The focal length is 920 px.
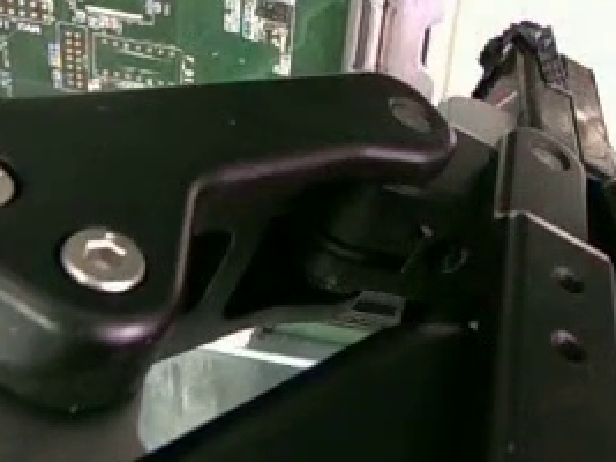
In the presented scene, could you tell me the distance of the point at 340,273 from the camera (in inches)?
4.43

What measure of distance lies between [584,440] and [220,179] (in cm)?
4.2

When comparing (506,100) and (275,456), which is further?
(506,100)

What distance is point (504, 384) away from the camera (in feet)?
0.25

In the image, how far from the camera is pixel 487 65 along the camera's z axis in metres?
0.17

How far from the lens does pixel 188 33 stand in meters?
0.20

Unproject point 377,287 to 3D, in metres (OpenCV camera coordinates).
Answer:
(0.009, 0.007, 0.113)

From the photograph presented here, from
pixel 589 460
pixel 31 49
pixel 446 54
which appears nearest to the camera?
pixel 589 460

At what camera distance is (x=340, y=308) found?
11.5cm

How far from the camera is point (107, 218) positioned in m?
0.08

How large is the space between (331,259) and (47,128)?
0.125 ft

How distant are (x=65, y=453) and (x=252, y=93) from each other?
46mm

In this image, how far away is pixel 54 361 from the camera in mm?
74

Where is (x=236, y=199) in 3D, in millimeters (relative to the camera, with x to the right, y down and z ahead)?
(-7, -3, 95)

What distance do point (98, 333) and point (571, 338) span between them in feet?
0.14

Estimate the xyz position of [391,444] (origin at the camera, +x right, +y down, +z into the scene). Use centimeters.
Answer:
(0.7, 1.8, 7.7)

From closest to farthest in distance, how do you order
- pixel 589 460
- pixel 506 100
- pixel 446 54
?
pixel 589 460 < pixel 506 100 < pixel 446 54

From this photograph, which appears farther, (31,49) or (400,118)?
(31,49)

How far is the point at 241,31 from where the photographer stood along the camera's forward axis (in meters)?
0.20

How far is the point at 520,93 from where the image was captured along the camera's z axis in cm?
14.3

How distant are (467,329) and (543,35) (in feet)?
0.28

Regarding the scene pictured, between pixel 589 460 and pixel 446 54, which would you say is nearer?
pixel 589 460

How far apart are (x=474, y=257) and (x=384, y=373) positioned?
2.4cm
